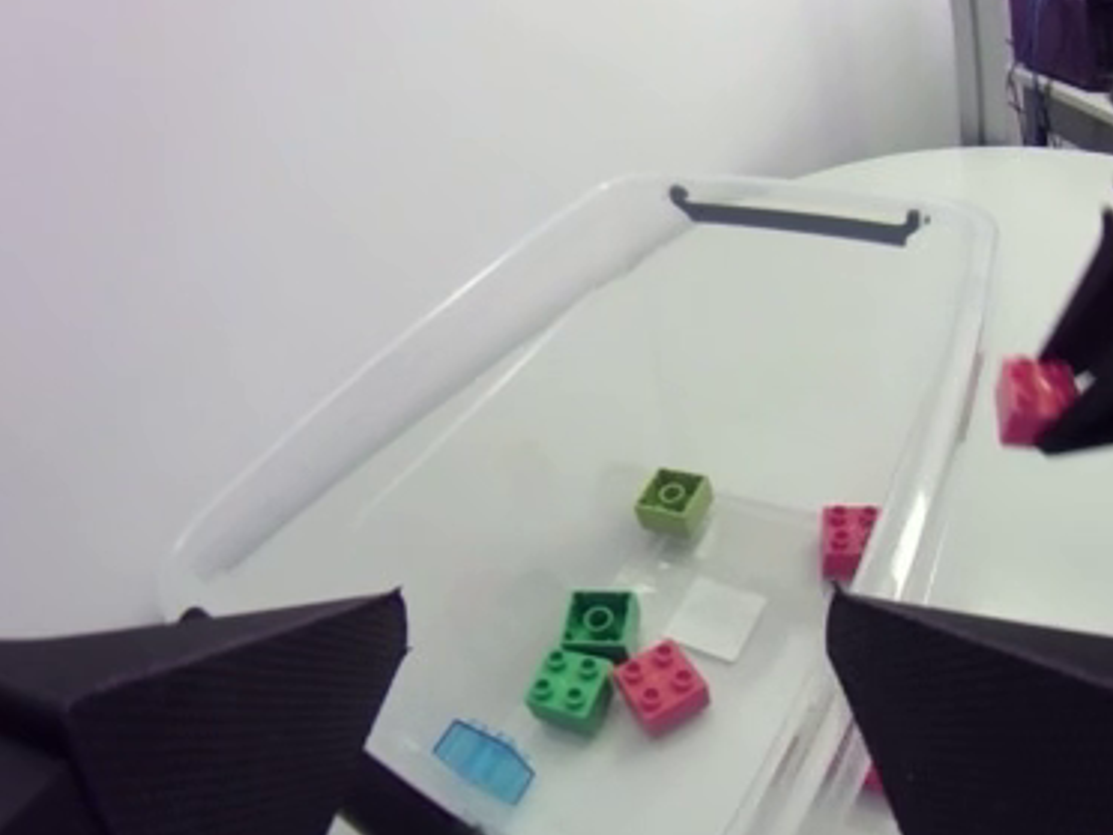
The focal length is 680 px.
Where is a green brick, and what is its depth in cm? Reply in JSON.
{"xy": [566, 695], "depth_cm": 28.7}
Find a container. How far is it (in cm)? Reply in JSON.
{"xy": [719, 330], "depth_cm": 31.1}
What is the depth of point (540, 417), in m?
0.29
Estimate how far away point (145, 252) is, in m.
0.36
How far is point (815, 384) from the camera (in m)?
0.30
